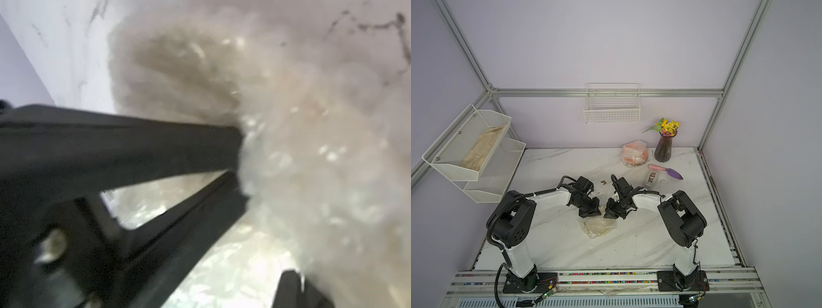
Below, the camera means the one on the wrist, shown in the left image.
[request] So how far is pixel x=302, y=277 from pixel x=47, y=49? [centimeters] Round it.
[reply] 37 centimeters
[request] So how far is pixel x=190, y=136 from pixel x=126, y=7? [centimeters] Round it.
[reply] 9 centimeters
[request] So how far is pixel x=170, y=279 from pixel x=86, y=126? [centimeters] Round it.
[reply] 5 centimeters
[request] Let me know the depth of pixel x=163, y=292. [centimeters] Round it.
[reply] 12 centimeters
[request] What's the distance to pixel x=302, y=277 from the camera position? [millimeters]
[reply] 90 millimeters
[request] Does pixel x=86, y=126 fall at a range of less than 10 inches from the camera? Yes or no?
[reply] yes
